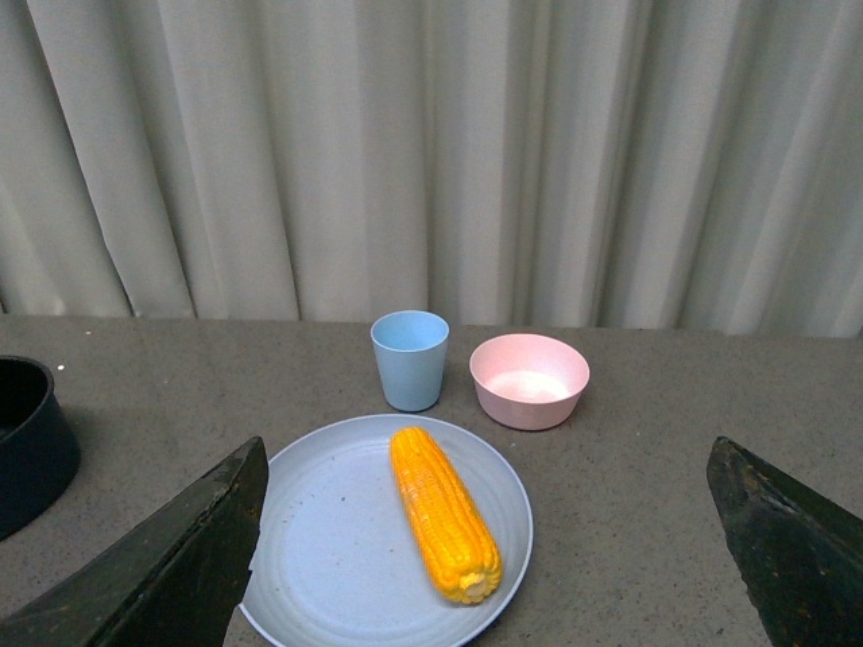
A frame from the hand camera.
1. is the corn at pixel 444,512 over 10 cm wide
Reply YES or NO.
NO
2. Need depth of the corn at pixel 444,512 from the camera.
37.8 cm
